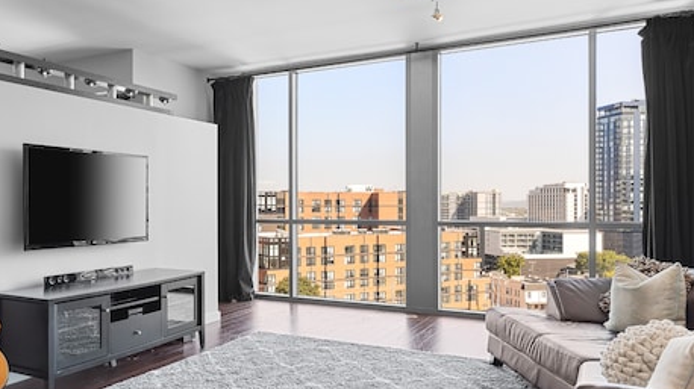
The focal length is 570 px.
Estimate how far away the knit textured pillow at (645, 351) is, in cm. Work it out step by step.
Opposite edges: (664, 319), (614, 384)
Actual span ≈ 30.9 cm
Apparent span = √((664 − 614)² + (384 − 319)²) = 82 px
Distance = focal length × actual span / apparent span = 570 × 30.9 / 82 = 214.8 cm
